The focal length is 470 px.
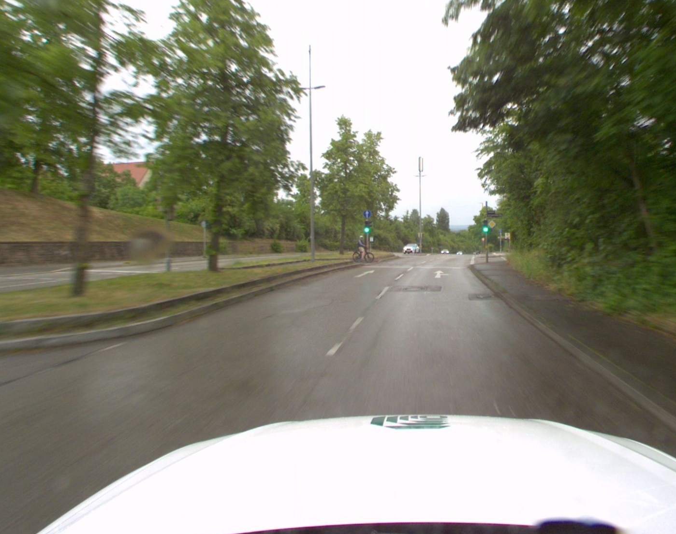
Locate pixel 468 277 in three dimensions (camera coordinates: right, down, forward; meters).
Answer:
(5.29, 0.42, 18.24)

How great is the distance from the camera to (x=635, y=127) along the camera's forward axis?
7.73 m

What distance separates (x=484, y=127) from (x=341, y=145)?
2565cm

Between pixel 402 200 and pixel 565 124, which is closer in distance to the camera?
pixel 565 124

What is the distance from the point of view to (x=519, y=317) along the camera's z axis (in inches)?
332

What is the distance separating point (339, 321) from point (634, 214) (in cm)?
704

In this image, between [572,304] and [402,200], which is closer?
[572,304]

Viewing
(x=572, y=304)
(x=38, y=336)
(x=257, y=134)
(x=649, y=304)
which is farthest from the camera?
(x=257, y=134)

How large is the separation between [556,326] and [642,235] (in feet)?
16.2

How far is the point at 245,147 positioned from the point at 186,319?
8.31m

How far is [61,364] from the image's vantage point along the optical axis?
624cm

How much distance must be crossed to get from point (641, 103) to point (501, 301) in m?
5.57

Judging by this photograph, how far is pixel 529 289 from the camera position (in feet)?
38.1

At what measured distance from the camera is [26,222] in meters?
30.5

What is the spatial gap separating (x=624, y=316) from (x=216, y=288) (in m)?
8.99

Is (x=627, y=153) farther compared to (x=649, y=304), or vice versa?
(x=627, y=153)

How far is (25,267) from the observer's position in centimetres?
2594

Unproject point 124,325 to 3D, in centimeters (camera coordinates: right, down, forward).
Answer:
(-331, 90, 810)

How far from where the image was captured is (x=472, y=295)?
12.3 metres

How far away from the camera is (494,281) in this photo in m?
14.5

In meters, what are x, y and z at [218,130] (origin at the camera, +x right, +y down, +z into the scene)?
(-3.73, -4.37, 15.57)

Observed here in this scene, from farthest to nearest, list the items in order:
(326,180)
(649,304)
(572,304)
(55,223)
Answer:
(326,180) > (55,223) > (572,304) > (649,304)

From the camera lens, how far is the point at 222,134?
15.7 m
